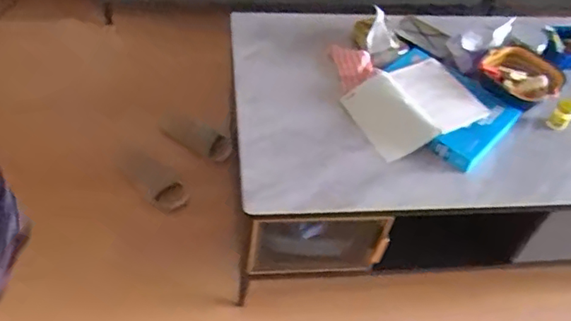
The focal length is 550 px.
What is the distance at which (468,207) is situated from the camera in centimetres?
109.8

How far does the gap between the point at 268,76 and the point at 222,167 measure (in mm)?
420

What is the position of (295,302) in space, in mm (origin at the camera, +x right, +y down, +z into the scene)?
(25, 367, 1415)

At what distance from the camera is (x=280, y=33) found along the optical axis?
4.468ft

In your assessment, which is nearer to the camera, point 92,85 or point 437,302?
point 437,302

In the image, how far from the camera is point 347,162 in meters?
1.151

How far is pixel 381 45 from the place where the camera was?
130.6 cm

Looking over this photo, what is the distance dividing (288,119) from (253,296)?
0.491 metres

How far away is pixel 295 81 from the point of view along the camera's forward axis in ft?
4.243

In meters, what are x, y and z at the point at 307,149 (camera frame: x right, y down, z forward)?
(0.046, -0.023, 1.172)

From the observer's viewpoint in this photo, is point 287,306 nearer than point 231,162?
Yes

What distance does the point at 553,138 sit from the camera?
1.262 m

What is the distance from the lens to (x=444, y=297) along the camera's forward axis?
56.40 inches

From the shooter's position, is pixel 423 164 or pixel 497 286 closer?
pixel 423 164

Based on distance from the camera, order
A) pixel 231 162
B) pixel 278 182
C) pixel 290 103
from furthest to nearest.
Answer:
1. pixel 231 162
2. pixel 290 103
3. pixel 278 182

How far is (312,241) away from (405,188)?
0.898 ft

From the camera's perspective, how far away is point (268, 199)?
106.6 cm

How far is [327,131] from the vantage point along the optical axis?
1.199 m

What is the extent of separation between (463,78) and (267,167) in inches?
21.31

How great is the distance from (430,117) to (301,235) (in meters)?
0.381

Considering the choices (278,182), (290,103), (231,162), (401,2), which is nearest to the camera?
(278,182)

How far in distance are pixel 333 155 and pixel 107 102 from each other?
105.3cm

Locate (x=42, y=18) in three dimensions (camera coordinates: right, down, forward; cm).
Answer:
(-87.1, -50.7, 196.3)
